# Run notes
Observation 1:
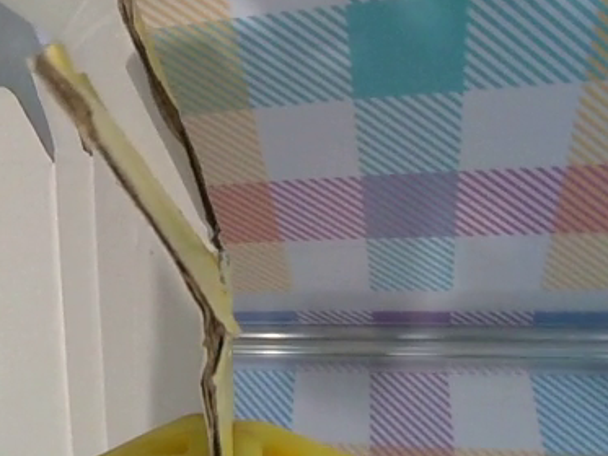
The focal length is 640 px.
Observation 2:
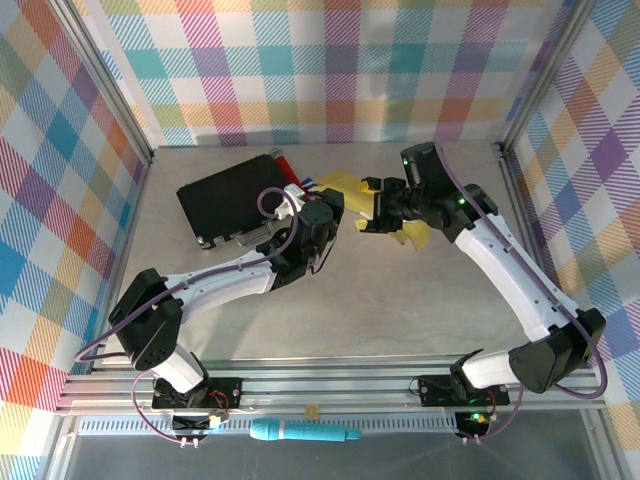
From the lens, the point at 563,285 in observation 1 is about 71 centimetres away.
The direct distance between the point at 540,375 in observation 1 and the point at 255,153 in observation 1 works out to 42 centimetres.
